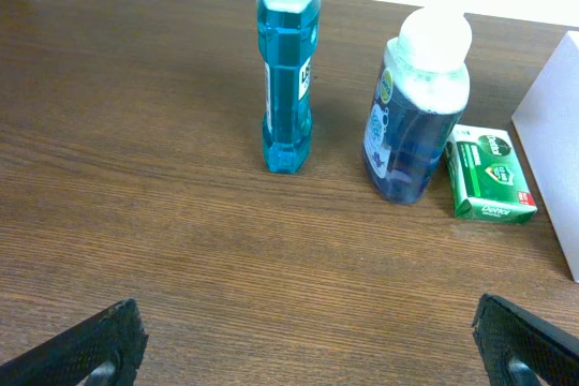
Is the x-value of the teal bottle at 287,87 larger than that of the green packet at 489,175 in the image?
No

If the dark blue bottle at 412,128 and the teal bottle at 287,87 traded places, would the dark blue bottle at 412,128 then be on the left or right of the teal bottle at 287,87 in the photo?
Left

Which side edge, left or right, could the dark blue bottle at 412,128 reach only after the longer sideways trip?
Left

